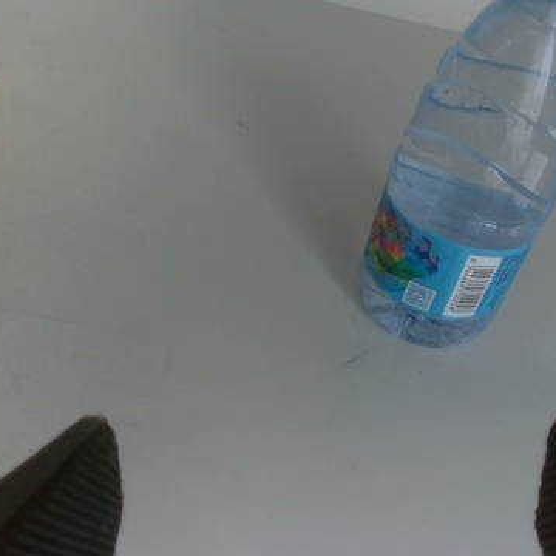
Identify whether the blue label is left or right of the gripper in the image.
right
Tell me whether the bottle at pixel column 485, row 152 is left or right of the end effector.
right
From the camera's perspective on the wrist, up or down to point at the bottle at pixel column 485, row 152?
up
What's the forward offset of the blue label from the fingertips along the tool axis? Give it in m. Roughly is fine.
0.16 meters
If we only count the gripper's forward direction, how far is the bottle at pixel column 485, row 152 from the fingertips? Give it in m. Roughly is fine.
0.15 meters
